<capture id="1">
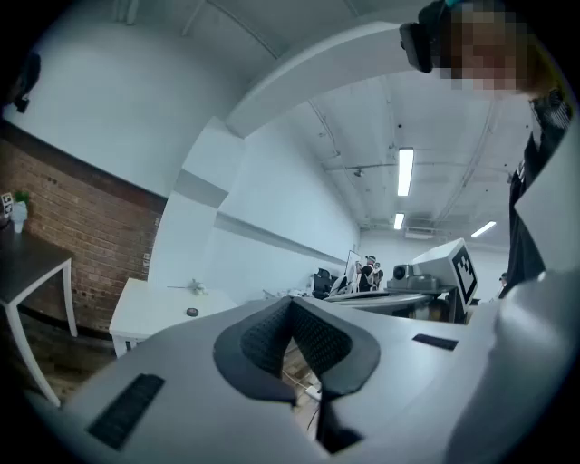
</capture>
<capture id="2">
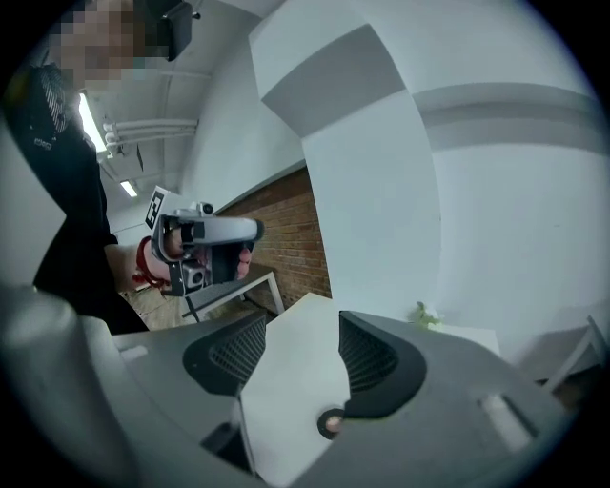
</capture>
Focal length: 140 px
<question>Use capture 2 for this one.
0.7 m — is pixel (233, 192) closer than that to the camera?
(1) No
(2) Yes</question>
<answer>1</answer>
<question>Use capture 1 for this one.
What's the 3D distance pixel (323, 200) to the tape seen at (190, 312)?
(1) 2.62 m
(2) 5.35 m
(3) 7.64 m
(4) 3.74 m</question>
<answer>1</answer>
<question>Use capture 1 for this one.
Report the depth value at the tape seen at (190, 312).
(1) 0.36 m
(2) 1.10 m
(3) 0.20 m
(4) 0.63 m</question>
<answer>4</answer>
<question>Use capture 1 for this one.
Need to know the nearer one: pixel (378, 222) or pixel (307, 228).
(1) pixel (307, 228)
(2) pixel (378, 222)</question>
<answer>1</answer>
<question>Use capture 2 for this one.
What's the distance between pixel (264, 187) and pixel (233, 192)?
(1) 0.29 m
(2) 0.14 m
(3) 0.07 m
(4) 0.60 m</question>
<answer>1</answer>
